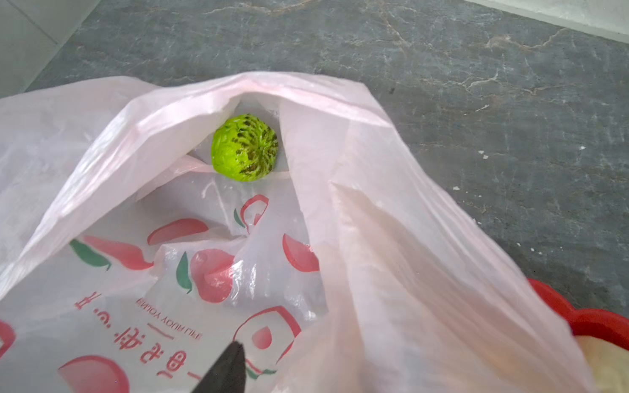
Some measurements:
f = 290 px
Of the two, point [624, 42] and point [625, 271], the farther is point [624, 42].
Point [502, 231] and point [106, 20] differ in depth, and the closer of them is point [502, 231].
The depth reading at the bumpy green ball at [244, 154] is 30.4 centimeters.
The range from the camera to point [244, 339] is 26.3 centimeters.
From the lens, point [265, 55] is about 40.7 centimeters away.
